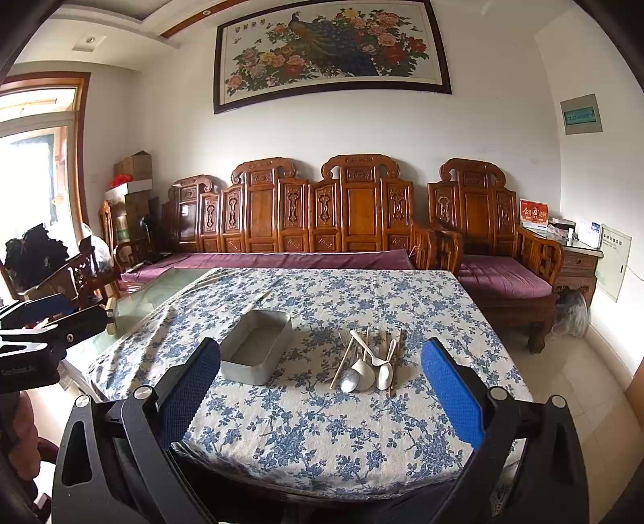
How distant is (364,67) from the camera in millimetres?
1271

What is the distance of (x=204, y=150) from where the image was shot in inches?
67.93

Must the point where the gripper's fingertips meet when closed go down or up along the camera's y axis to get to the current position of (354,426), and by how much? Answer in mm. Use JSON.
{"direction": "down", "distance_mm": 216}

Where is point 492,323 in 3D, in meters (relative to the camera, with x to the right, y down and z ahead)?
(0.836, 0.248, 0.976)

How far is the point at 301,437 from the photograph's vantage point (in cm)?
33.2

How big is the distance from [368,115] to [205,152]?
1.319m

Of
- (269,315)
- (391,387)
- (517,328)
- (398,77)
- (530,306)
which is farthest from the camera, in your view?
(398,77)

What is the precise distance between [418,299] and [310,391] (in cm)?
46.8

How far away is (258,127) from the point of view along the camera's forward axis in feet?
5.216

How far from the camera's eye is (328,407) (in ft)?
1.286

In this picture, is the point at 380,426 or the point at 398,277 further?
the point at 398,277

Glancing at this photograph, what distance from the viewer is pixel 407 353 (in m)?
0.510

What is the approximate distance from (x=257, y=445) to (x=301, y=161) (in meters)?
1.687

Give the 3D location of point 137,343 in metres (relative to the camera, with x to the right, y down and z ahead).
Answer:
(-0.530, 0.206, 0.552)

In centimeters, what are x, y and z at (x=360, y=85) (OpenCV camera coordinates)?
(27.1, -128.2, 133.9)

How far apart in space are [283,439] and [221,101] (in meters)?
2.171

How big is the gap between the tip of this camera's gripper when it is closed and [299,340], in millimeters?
478

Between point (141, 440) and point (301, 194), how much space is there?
67.09 inches

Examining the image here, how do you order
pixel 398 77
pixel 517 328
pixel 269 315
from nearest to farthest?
pixel 269 315, pixel 517 328, pixel 398 77

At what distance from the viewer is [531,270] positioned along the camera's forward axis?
1126 mm

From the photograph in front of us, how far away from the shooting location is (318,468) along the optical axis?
276mm

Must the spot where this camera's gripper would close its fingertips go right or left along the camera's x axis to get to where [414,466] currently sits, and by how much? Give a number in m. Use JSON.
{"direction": "right", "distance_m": 0.135}

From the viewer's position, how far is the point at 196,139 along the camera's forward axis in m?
1.698

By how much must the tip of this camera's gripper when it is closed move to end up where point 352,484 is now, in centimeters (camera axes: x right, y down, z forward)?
(4.6, 28.0, 13.8)

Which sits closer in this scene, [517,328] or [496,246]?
[517,328]

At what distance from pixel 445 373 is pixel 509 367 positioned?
0.512 meters

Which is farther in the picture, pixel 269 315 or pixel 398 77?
pixel 398 77
